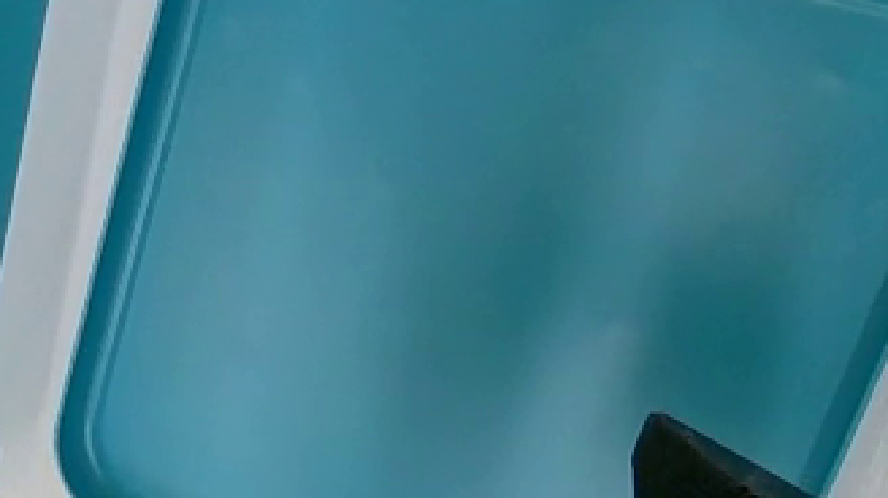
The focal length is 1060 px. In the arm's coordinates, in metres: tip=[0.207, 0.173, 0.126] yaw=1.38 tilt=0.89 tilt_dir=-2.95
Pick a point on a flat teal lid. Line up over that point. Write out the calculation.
Flat teal lid: at (515, 285)
Where the gripper would land: (519, 353)
Error right in the picture ≈ -0.001 m
Error up in the picture ≈ 0.016 m
Picture right, in the arm's axes = (cos(yaw), sin(yaw)) = (cos(1.38), sin(1.38)) = (0.190, 0.982)
Picture up, in the arm's axes = (-sin(yaw), cos(yaw)) = (-0.982, 0.190)
Move = error right × picture right + error up × picture up = -0.001 × (0.190, 0.982) + 0.016 × (-0.982, 0.190) = (-0.016, 0.002) m
Target = tip + move = (0.207, 0.173) + (-0.016, 0.002) = (0.191, 0.175) m
Distance to move = √((-0.016)² + 0.002²) = 0.016 m
Lined up before the move (within 0.02 m)? 0.016 < 0.02, so yes
